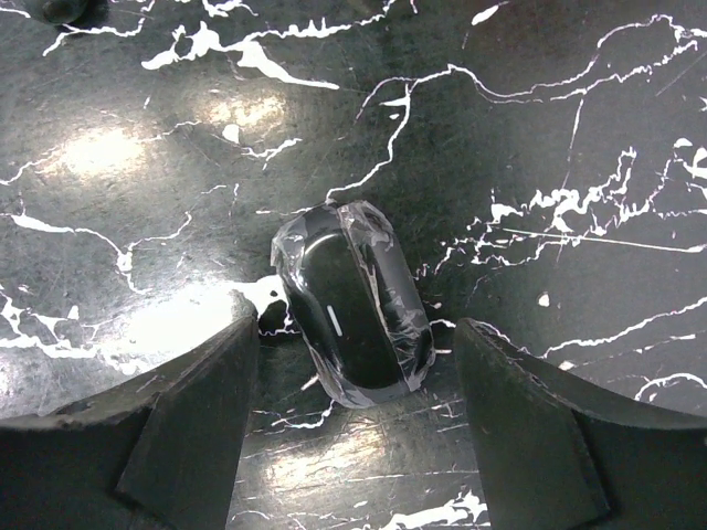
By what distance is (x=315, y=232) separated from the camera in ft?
0.419

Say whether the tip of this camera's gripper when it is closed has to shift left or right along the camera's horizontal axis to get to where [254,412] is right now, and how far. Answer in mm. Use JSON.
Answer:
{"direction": "left", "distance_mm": 36}

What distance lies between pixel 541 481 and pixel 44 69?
0.600 feet

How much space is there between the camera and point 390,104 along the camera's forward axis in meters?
0.148

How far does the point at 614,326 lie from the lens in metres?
0.161

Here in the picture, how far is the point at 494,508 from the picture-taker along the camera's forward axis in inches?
4.21

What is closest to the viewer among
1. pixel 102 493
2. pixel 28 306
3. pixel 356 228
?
pixel 102 493

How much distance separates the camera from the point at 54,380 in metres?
0.151

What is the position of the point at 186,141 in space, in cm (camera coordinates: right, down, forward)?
(-5.8, -4.3, 14.6)

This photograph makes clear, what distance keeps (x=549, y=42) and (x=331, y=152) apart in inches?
3.35

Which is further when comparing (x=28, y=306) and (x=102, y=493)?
(x=28, y=306)

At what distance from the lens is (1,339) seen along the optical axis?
149 millimetres

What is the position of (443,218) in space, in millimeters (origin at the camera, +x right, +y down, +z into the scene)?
(30, -18, 153)

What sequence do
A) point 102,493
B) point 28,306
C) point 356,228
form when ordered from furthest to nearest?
point 28,306 > point 356,228 > point 102,493

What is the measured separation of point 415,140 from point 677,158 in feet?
0.318

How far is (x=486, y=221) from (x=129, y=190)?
0.407 feet

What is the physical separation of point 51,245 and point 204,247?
5.2cm

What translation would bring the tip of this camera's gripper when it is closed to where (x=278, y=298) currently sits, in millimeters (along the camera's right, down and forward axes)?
(-26, -9, 4)

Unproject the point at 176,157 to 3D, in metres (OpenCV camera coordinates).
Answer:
(-0.062, -0.038, 0.146)

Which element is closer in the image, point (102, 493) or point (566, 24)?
point (102, 493)

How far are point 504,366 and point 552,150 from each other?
92mm

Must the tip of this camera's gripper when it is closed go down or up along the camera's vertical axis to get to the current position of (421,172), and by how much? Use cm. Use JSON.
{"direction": "up", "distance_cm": 5.3}

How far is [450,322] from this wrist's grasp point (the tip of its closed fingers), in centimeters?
3.6

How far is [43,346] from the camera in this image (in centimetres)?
15.0

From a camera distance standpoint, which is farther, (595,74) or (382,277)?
(595,74)

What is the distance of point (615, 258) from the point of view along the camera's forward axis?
158 mm

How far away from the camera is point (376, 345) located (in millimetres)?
130
